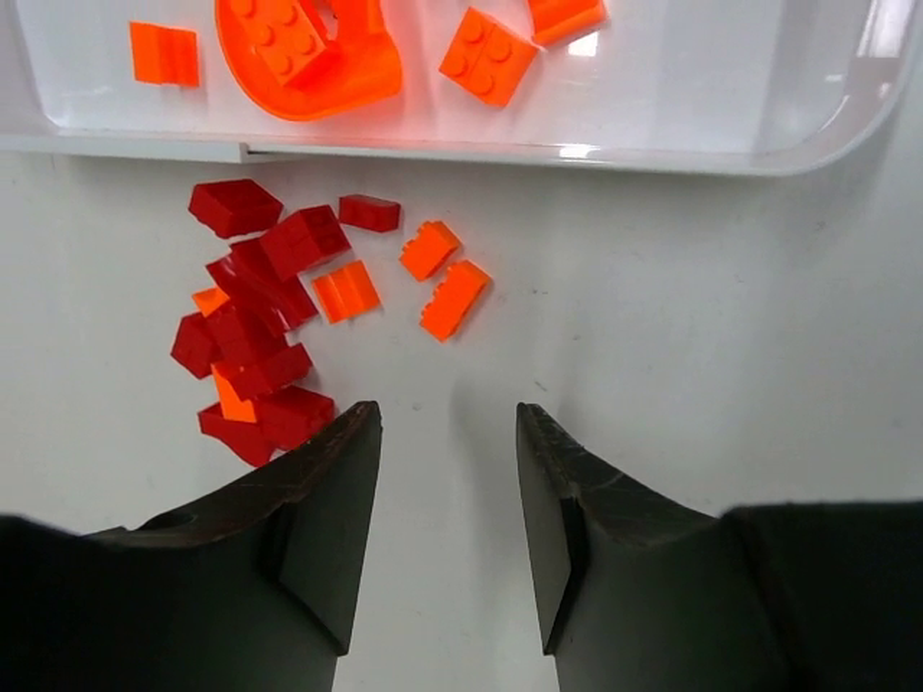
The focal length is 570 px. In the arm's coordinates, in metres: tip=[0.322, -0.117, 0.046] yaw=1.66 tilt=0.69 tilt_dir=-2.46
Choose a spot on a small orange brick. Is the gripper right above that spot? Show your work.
Small orange brick: pixel (427, 251)
Where the gripper would land: (490, 374)
Offset right in the picture ≈ -0.017 m
Offset up in the picture ≈ 0.040 m
Picture right, in the arm's axes = (cos(yaw), sin(yaw)) = (cos(1.66), sin(1.66)) = (-0.089, 0.996)
Picture up, in the arm's axes = (-sin(yaw), cos(yaw)) = (-0.996, -0.089)
Move = offset right × picture right + offset up × picture up = -0.017 × (-0.089, 0.996) + 0.040 × (-0.996, -0.089) = (-0.038, -0.020) m
Goal = tip + move = (0.322, -0.117) + (-0.038, -0.020) = (0.284, -0.137) m
Length of the move = √((-0.038)² + (-0.020)²) = 0.043 m
Lined up (within 0.02 m)? 0.043 ≥ 0.02, so no
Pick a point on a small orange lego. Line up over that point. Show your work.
Small orange lego: pixel (488, 58)
Where the gripper would land: (490, 374)
Offset right in the picture ≈ 0.008 m
Offset up in the picture ≈ 0.087 m
Picture right, in the arm's axes = (cos(yaw), sin(yaw)) = (cos(1.66), sin(1.66)) = (-0.089, 0.996)
Picture up, in the arm's axes = (-sin(yaw), cos(yaw)) = (-0.996, -0.089)
Move = offset right × picture right + offset up × picture up = 0.008 × (-0.089, 0.996) + 0.087 × (-0.996, -0.089) = (-0.087, 0.000) m
Goal = tip + move = (0.322, -0.117) + (-0.087, 0.000) = (0.235, -0.117) m
Length of the move = √((-0.087)² + 0.000²) = 0.087 m
Lined up to begin with (within 0.02 m)? 0.087 ≥ 0.02, so no
